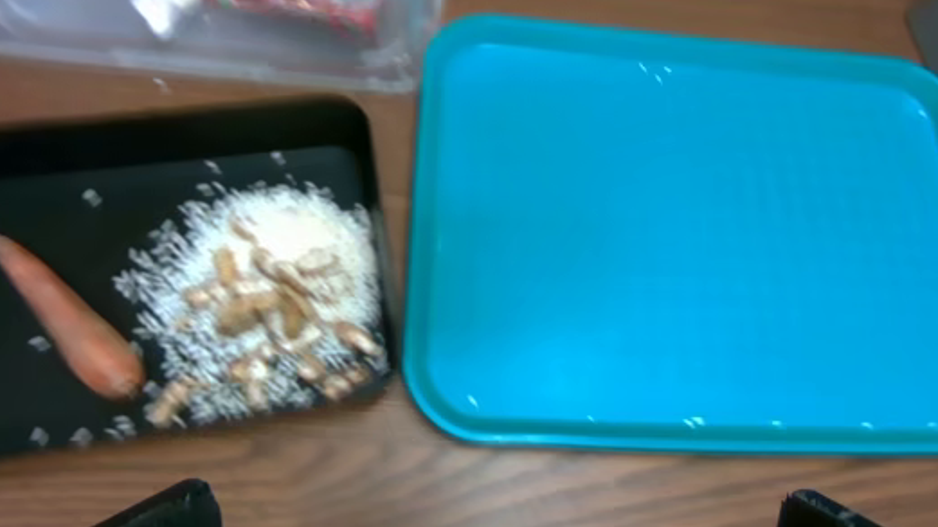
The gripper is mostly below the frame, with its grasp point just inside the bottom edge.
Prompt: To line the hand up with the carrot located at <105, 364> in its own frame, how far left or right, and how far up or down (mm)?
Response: 201 to the left, then 84 down

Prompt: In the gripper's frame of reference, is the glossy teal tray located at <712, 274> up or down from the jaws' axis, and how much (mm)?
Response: 79 down

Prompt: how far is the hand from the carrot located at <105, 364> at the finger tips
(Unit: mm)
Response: 283

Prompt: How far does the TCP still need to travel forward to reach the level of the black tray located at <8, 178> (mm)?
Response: 274

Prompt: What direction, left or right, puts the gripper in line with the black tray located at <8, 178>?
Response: left

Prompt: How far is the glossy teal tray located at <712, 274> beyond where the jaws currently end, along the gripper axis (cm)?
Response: 28.5

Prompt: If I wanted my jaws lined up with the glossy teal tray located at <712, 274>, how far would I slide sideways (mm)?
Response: 139 to the right

